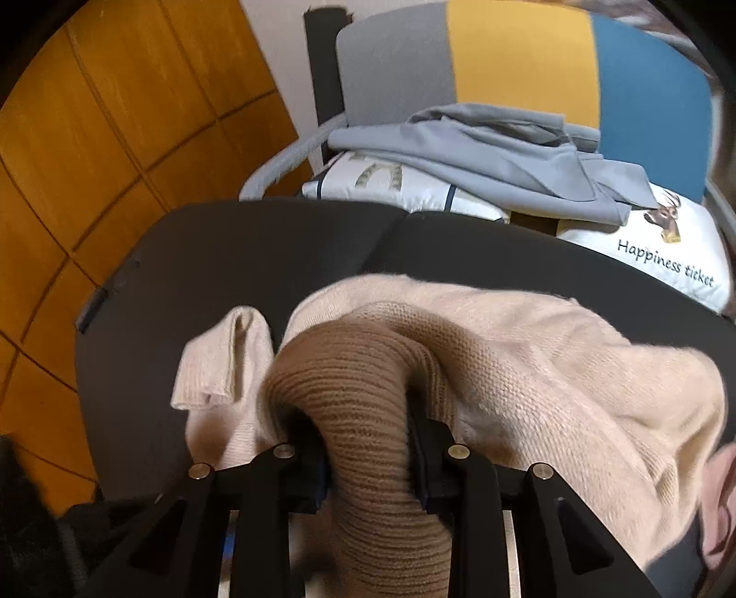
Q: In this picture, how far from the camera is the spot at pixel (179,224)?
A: Looks like 23.1in.
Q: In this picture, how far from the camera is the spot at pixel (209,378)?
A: Looks like 9.0in.
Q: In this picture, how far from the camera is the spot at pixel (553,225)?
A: Looks like 17.4in.
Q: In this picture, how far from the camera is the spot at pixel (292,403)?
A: Looks like 3.4in.
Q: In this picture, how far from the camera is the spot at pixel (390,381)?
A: Looks like 3.5in.
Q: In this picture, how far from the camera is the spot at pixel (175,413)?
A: Looks like 9.7in.
